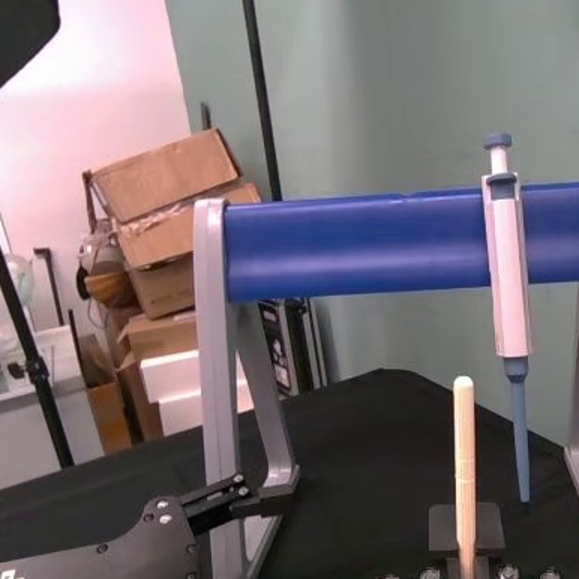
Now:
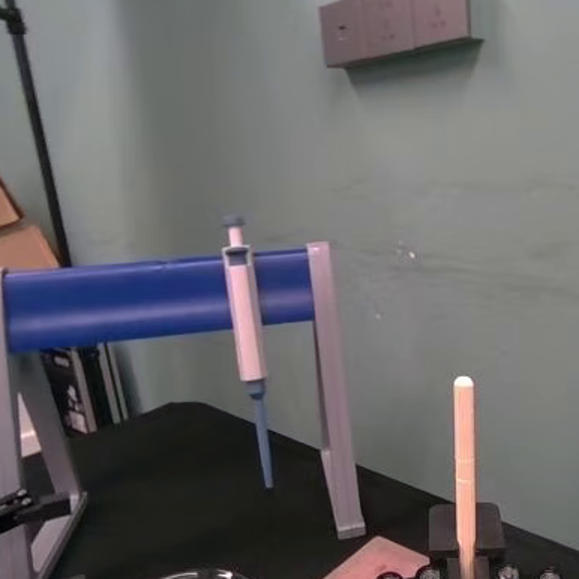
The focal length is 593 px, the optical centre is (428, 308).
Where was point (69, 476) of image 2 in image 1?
[282, 445]
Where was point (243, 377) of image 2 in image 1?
[502, 351]
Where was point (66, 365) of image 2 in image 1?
[273, 319]
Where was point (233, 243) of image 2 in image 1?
[496, 170]
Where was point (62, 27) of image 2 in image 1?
out of view
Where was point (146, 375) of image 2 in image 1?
[343, 335]
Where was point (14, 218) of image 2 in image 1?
[234, 176]
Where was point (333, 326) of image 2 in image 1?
out of view
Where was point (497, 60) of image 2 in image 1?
out of view
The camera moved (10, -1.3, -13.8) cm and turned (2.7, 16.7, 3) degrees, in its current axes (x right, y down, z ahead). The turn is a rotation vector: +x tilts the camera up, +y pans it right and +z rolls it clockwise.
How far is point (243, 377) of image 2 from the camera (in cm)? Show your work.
Match in image 1: (502, 351)
Lens distortion: small
With the camera's turn undone = (502, 351) rotated by (-2.7, -16.7, -3) degrees = (331, 380)
Disparity in x = 331 - 243 = 88 px
Pixels from centre = 331 - 428 = -97 px
Depth = (focal length × move right - pixels from centre × move ahead) / disparity = (593 × 10 - (-97) × (-13.8)) / 88 = (5930 - 1338.6) / 88 = 4591.4 / 88 = 52.2 cm
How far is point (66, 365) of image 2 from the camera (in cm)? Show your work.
Match in image 1: (273, 319)
Lens distortion: small
With the camera's turn undone = (273, 319) rotated by (-2.7, -16.7, -3) degrees = (68, 365)
Disparity in x = 68 - 66 = 2 px, too small to triangulate
Depth by eye ≈ 158.5 cm
